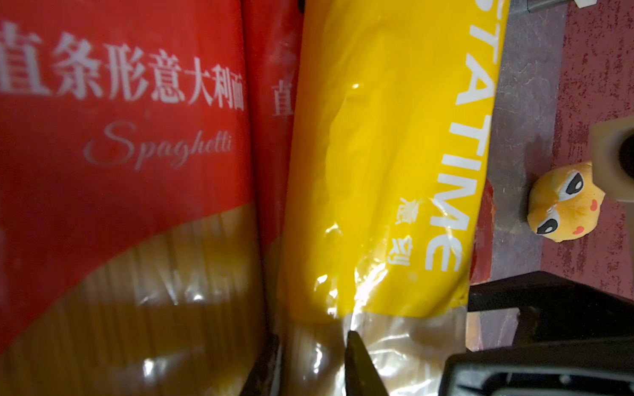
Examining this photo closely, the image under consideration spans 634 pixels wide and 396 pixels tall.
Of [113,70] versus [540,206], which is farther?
[540,206]

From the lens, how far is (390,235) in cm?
9.5

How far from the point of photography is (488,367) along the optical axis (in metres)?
0.09

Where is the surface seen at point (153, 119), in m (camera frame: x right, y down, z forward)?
(-0.041, -0.018, 0.070)

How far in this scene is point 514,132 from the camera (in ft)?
1.28

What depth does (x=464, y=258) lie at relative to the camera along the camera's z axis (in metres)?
0.10

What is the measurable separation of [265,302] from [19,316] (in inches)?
2.68

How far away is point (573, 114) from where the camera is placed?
1.911ft

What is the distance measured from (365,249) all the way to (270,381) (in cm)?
4.3

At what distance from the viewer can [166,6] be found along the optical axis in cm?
7.1

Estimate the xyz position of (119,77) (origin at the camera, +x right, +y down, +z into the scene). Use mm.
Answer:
(-45, -26, 64)

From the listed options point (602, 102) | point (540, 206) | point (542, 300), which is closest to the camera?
point (542, 300)

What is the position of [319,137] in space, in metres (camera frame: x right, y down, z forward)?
(0.001, -0.017, 0.088)

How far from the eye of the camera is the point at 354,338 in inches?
3.52

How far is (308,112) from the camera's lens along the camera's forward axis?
3.53 inches

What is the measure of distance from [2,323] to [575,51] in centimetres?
84.4

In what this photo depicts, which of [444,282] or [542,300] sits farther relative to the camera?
[542,300]

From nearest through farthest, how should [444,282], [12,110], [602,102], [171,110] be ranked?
[12,110] < [171,110] < [444,282] < [602,102]

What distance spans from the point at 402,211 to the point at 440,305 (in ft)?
0.12

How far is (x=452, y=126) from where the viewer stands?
0.10 meters

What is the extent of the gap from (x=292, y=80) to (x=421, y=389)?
113 millimetres

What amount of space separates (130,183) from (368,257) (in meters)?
0.07

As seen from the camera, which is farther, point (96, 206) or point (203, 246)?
point (203, 246)
